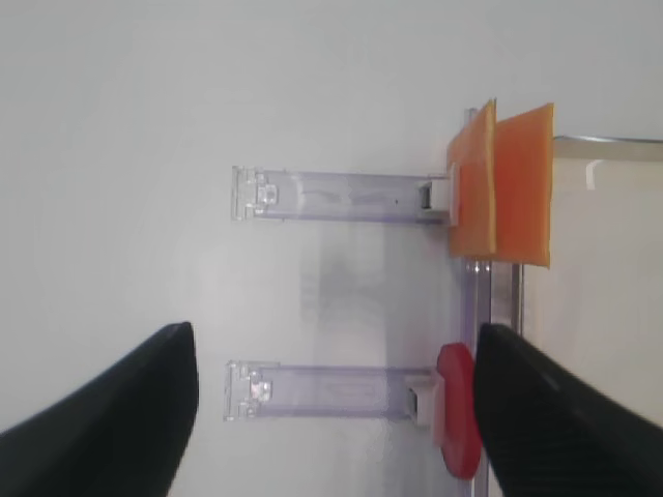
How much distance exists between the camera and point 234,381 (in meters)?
0.358

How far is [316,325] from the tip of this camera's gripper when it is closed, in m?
0.246

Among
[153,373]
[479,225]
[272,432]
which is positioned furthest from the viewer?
[272,432]

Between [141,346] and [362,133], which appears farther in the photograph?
[362,133]

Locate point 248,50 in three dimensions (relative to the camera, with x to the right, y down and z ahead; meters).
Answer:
(-0.061, -0.127, 0.369)

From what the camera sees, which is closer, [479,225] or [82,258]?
[479,225]

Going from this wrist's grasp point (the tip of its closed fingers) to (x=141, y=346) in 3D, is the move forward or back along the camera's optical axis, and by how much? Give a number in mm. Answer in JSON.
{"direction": "back", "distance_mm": 18}

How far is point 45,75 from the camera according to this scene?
363mm

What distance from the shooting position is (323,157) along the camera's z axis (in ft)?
1.207

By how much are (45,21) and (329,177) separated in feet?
0.759

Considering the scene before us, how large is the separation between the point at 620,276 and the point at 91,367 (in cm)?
38.1

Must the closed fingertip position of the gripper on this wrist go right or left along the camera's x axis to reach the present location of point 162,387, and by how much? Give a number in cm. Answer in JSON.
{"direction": "left", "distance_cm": 3.4}

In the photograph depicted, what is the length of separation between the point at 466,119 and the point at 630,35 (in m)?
0.136

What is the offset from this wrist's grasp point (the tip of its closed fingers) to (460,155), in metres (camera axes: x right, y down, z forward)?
(0.081, -0.073, 0.206)

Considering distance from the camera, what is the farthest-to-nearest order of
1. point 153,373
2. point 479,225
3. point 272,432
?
point 272,432
point 479,225
point 153,373

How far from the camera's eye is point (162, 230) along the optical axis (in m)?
0.361

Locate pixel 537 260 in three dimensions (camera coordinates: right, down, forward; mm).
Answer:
(114, 20, 286)

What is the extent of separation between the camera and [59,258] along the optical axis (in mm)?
357

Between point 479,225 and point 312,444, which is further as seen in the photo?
point 312,444

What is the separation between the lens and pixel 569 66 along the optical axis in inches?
14.75

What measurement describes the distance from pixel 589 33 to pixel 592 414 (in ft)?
1.222

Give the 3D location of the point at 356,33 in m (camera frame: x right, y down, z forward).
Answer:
(0.018, -0.140, 0.372)

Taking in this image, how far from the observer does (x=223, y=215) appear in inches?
14.31

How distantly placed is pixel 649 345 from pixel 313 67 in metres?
0.316

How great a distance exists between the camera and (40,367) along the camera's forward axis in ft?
1.159

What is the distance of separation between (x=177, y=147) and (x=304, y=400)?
201 mm

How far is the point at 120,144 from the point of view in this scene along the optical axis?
0.363m
